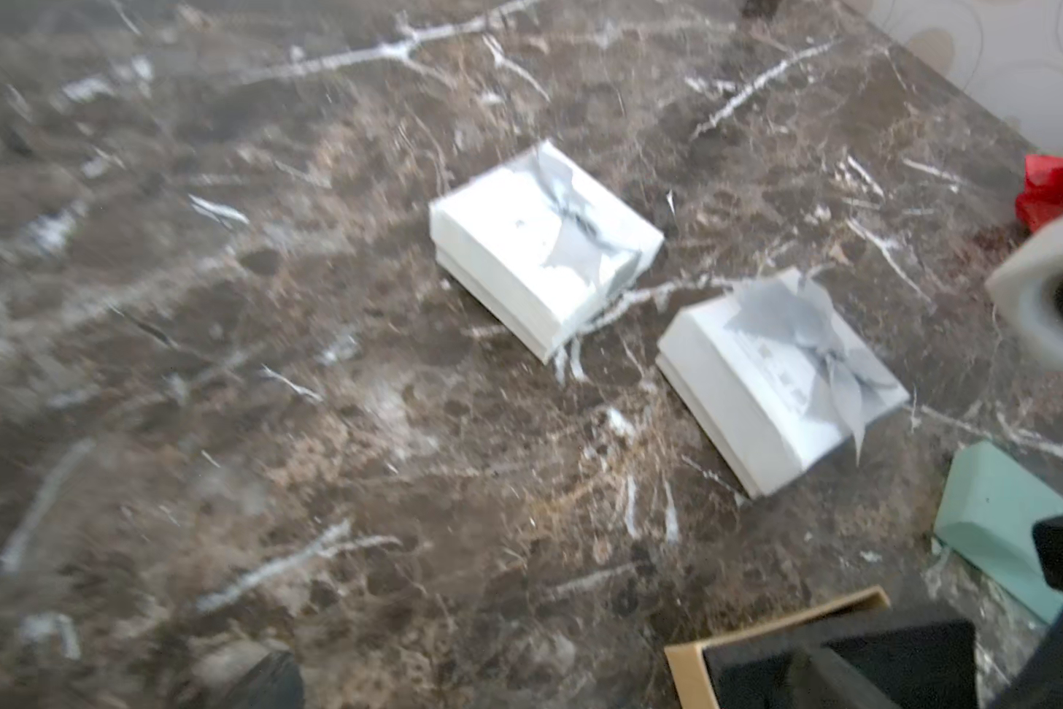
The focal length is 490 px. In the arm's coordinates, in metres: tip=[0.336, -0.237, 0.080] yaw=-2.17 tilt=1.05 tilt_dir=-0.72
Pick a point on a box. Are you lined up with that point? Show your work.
Box: pixel (519, 250)
Spot straight below the gripper: (498, 696)
Offset right in the picture ~ -0.004 m
Offset up in the picture ~ 0.144 m
Picture right, in the arm's axes = (cos(yaw), sin(yaw)) = (cos(-2.17), sin(-2.17)) = (-0.564, -0.826)
Picture up, in the arm's axes = (-sin(yaw), cos(yaw)) = (0.826, -0.564)
Move = offset right * picture right + offset up * picture up = -0.004 * (-0.564, -0.826) + 0.144 * (0.826, -0.564) = (0.121, -0.078) m
Goal = tip + move = (0.336, -0.237) + (0.121, -0.078) = (0.457, -0.315) m
Distance to move = sqrt(0.121**2 + (-0.078)**2) = 0.144 m
Lined up (within 0.02 m)? 0.144 >= 0.02, so no
